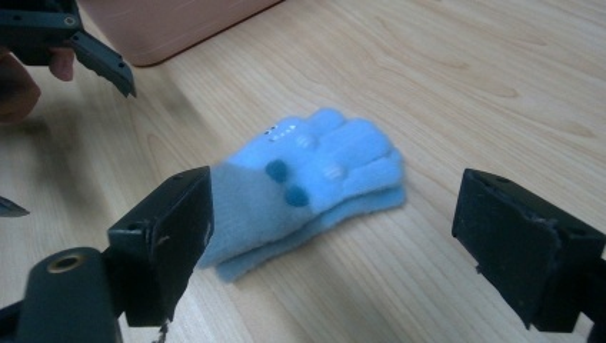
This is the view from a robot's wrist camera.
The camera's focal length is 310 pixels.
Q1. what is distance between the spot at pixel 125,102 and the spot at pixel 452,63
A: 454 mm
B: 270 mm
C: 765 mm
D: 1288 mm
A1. B: 270 mm

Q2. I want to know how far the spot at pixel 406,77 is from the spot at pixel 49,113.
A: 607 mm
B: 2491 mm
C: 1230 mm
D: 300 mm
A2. D: 300 mm

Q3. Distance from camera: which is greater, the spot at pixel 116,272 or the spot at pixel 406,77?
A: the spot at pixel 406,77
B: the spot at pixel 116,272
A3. A: the spot at pixel 406,77

